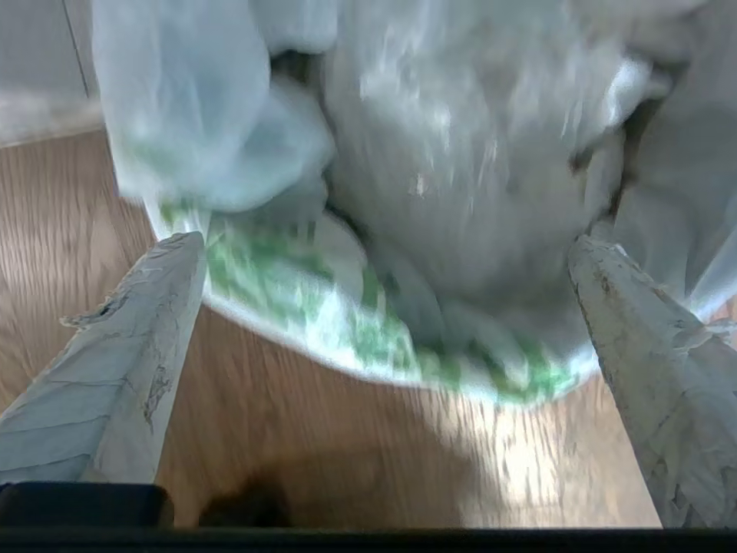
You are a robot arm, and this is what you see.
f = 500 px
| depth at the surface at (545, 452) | 50.8 centimetres |
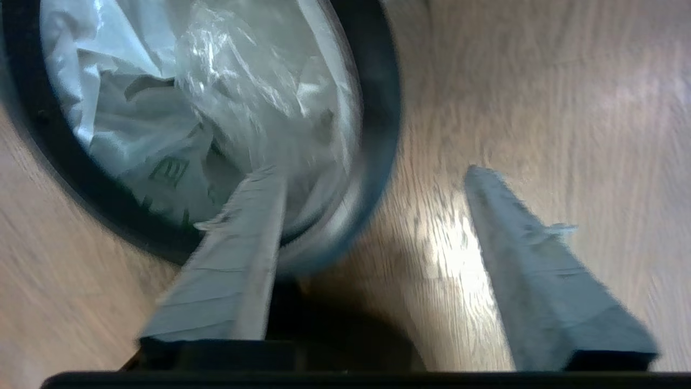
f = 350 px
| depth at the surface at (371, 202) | 18.6 centimetres |
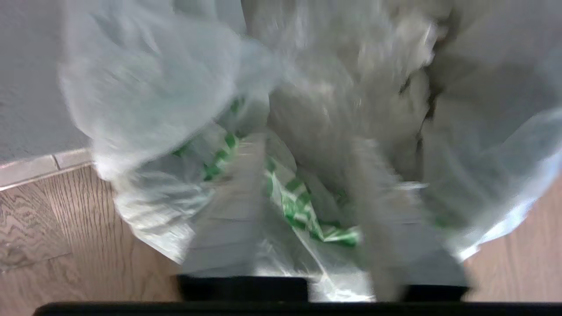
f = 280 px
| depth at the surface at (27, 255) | 48.3 centimetres |
